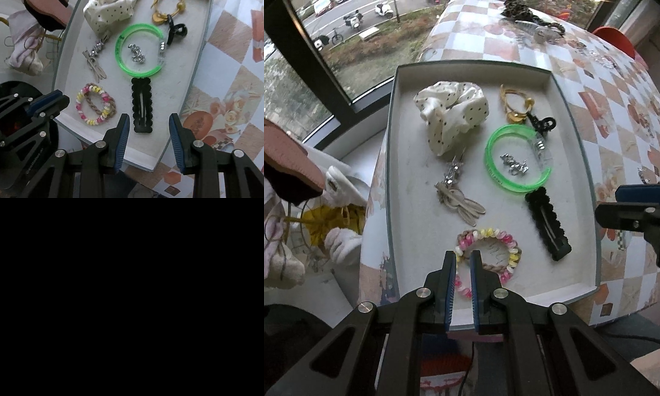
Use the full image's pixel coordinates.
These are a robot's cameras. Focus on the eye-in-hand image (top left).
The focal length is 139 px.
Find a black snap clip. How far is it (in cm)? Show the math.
Location: (142, 105)
Endpoints: (141, 77), (143, 133)
Size in the image = √((143 − 141)² + (133 − 77)²) = 56 px
Physical size ≈ 8.1 cm
Depth = focal length × physical size ÷ size in the image = 139 × 8.1 ÷ 56 = 20.1 cm
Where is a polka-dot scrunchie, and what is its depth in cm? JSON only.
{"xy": [111, 6], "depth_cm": 15.9}
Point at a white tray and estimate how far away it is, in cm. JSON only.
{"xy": [199, 3], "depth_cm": 18.1}
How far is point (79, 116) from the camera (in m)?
0.227
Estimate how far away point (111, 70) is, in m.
0.210
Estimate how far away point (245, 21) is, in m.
0.168
